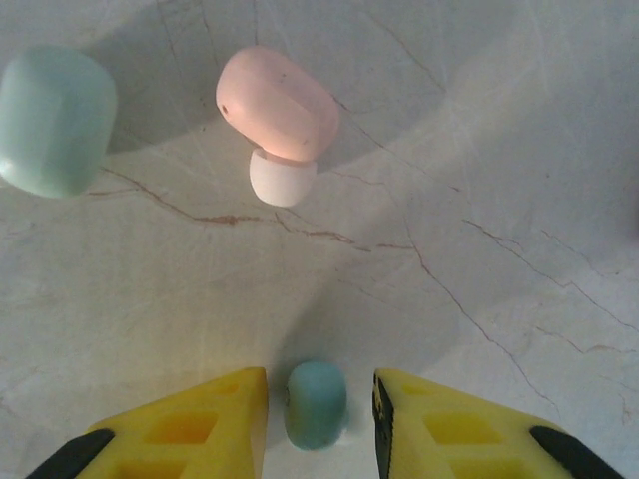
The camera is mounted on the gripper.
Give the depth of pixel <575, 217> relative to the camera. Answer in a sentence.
That's 11.2 centimeters.
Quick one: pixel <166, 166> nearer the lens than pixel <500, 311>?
Yes.
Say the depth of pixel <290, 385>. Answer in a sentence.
It's about 9.0 centimeters away.
